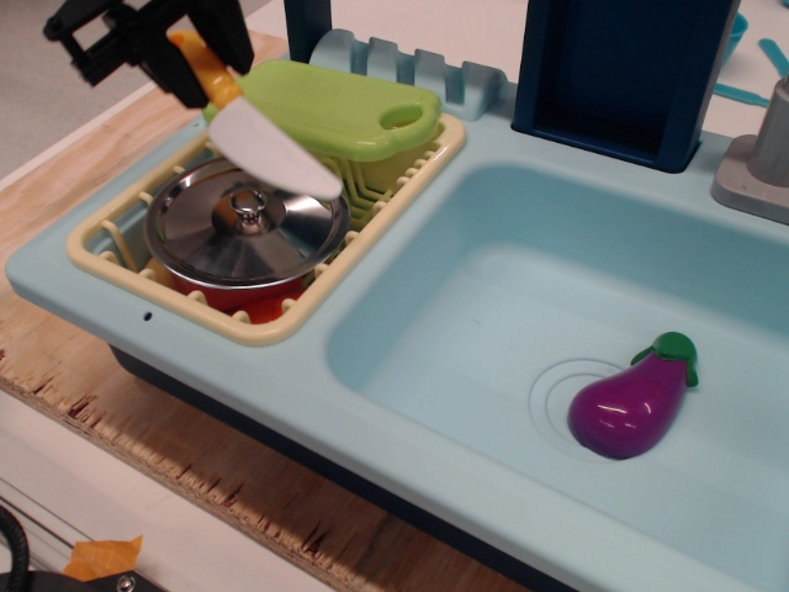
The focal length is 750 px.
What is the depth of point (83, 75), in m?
0.321
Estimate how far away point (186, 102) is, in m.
0.353
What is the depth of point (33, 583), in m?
0.266
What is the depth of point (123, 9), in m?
0.320
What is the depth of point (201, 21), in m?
0.360
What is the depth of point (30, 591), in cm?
26.4
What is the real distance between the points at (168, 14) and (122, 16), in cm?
2.1
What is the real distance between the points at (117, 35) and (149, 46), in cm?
1.5
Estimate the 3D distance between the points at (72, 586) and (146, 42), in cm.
21.8
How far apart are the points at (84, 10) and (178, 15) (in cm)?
4.2
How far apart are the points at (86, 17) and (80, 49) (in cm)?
1.6
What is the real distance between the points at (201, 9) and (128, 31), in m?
0.043
